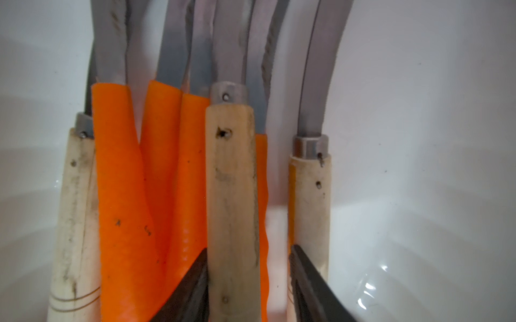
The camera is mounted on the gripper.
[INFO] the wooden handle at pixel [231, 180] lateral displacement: left: 8 mm
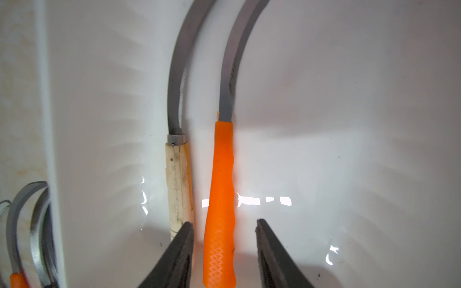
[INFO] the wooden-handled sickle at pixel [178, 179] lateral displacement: left: 44 mm
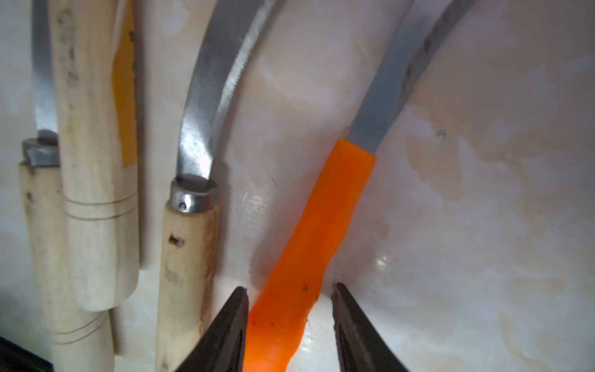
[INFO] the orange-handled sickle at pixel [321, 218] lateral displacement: right: 11 mm
